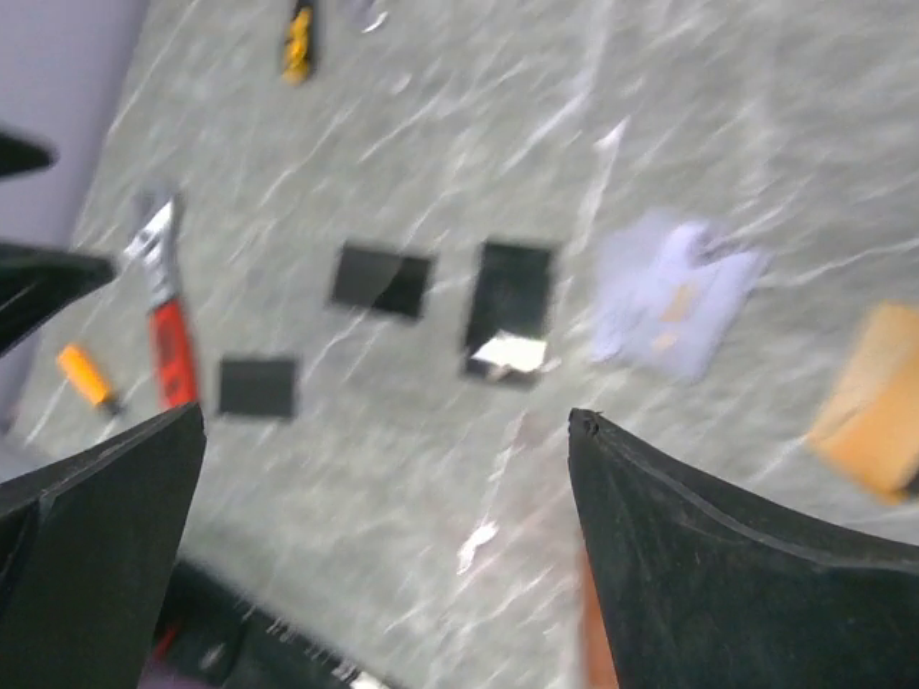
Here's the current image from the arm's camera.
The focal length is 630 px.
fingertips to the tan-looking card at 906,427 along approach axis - 4.1 in
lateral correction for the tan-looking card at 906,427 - right: 11.2 in
